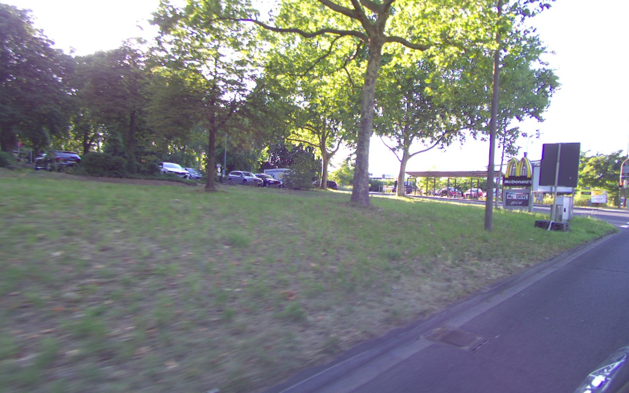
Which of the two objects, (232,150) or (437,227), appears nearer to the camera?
(437,227)

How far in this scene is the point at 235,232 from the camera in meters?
6.02

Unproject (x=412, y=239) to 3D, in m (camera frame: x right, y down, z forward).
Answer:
(2.26, 0.95, 8.43)

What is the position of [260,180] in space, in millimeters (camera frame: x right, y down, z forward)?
(-5192, -1458, 34545)

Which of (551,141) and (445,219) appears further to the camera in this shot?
(551,141)

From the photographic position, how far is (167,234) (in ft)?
18.5

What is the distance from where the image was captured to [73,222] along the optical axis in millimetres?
5321

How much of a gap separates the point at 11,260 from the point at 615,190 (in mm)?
63161

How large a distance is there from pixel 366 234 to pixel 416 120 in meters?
22.2

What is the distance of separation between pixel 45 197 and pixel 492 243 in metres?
9.69

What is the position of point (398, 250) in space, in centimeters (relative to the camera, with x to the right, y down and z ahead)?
(159, 99, 688)

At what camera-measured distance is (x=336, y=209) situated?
34.1ft

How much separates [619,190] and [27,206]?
6241 cm

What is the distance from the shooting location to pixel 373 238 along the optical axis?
777 centimetres

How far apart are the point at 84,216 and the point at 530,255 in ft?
28.4

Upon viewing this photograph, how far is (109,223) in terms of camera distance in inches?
218

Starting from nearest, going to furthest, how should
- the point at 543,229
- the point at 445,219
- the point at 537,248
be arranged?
the point at 537,248 → the point at 445,219 → the point at 543,229

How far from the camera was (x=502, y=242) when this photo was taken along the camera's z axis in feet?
30.6

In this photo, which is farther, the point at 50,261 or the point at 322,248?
the point at 322,248

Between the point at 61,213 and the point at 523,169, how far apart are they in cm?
2837

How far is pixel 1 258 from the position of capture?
13.0ft

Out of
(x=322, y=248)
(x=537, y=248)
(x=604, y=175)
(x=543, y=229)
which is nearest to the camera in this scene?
(x=322, y=248)

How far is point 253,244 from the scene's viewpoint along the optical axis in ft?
19.7
